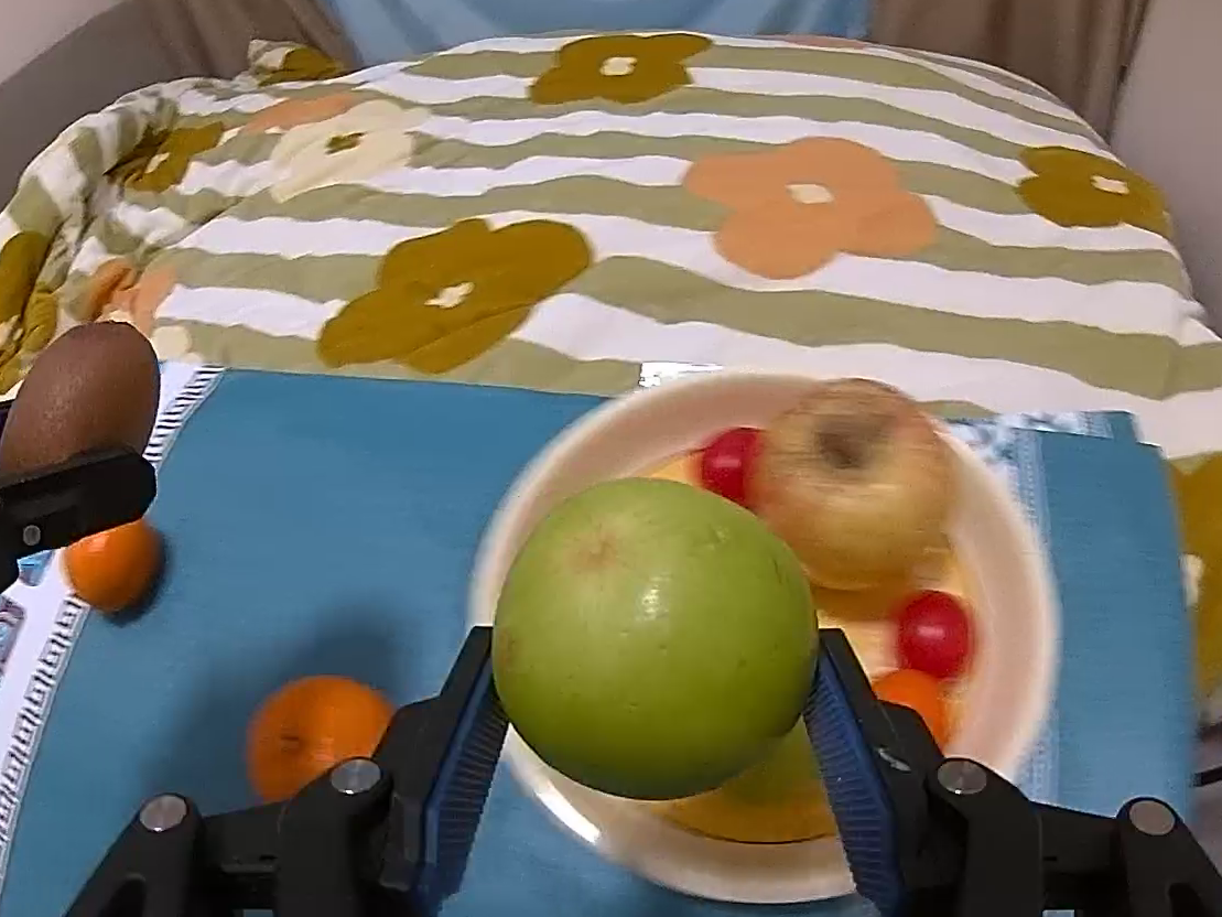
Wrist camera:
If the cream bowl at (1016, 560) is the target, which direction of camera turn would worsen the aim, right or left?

left

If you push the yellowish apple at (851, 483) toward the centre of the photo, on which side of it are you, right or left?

right

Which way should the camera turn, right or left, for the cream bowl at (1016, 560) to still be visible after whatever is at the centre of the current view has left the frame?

right

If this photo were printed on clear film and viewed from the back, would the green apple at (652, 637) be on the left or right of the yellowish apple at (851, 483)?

right

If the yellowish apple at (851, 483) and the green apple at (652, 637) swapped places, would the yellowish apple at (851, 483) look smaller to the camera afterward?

no

